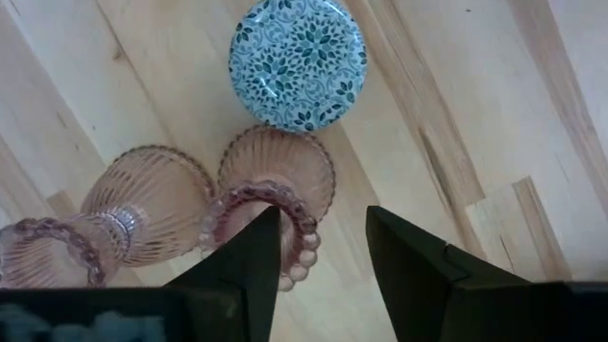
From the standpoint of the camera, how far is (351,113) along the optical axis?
18.1 centimetres

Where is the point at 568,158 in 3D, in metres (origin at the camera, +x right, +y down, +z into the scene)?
(0.158, -0.008, 0.187)

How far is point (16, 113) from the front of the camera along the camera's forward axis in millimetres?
179

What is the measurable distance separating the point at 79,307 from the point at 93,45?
7.49 inches

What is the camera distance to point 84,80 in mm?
177

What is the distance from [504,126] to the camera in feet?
0.602

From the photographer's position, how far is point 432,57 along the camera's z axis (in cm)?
17.7

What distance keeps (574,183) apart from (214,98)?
0.221 metres

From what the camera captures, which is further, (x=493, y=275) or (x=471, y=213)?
(x=471, y=213)

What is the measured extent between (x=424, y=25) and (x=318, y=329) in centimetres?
19.4

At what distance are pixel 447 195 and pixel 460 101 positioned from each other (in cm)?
5.6

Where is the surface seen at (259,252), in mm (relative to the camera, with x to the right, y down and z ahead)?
(-10, 19, 72)

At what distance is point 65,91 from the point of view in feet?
0.582

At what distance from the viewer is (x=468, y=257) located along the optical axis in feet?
0.229

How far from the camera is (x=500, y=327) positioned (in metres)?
0.048

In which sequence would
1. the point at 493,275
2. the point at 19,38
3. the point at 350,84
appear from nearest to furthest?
the point at 493,275, the point at 350,84, the point at 19,38

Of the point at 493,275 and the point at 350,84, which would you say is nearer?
the point at 493,275
